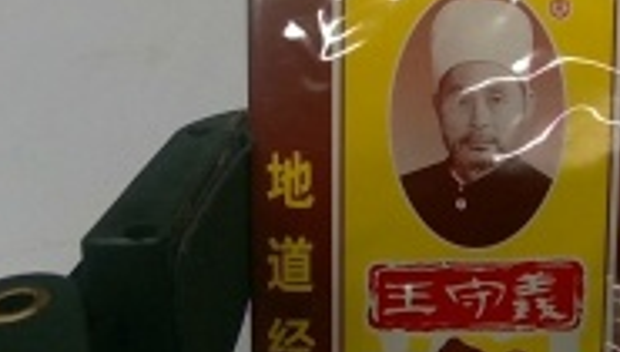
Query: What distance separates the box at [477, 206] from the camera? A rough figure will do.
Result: 9 cm
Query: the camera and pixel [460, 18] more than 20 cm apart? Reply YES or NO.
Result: NO
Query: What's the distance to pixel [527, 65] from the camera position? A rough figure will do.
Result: 9 cm
